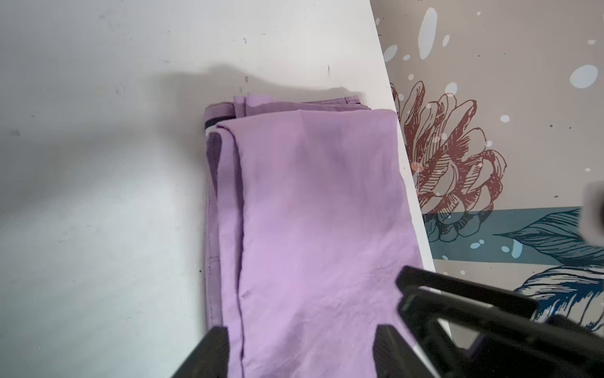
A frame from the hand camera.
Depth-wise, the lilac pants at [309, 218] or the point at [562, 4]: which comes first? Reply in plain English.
The closer one is the lilac pants at [309, 218].

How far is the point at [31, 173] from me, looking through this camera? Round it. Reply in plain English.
Looks like 0.14 metres.

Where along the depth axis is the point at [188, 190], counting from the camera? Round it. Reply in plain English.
The depth is 0.19 metres.

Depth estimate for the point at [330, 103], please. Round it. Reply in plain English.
I'd estimate 0.29 metres.

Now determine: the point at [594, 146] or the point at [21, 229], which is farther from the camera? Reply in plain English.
The point at [594, 146], I'd say.

